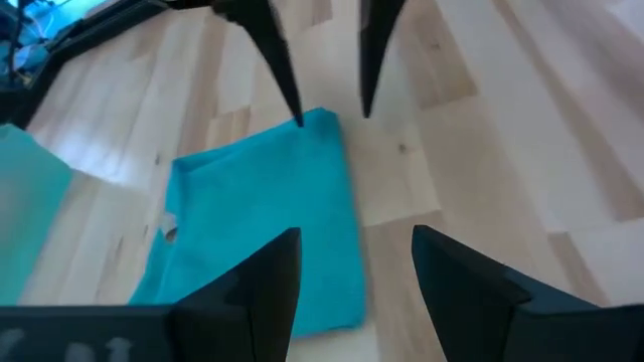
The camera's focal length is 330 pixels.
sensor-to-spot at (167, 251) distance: 9.7 inches.
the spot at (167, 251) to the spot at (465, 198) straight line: 8.4 inches.
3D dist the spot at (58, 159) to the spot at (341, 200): 13.2 inches.
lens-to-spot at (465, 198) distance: 7.2 inches.
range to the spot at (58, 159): 13.9 inches.
